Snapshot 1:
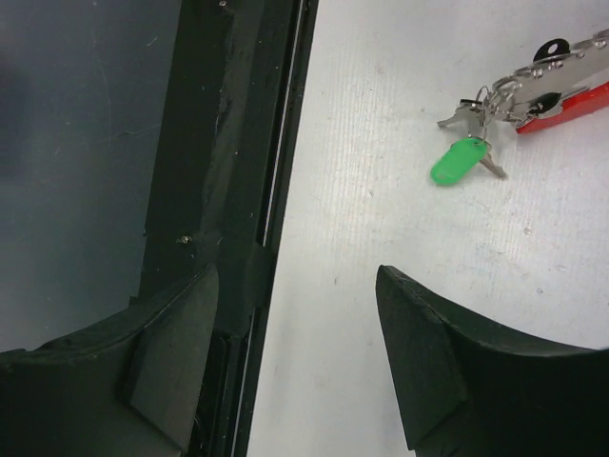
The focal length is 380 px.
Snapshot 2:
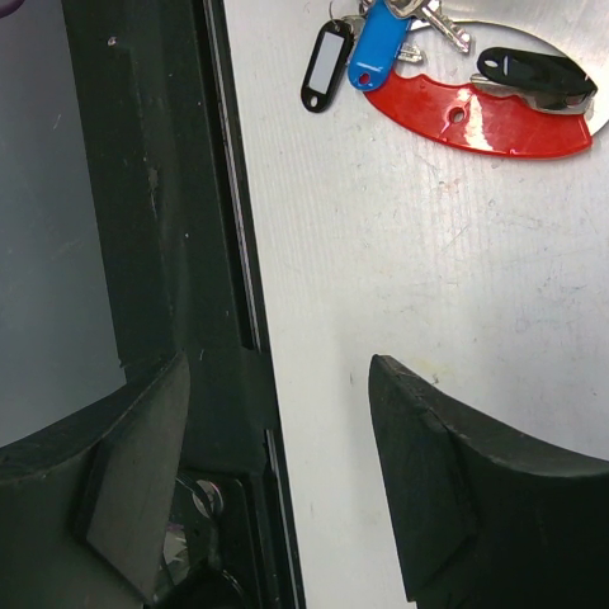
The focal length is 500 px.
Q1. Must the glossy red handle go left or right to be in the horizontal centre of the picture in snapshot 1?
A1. left

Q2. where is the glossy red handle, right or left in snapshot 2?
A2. right

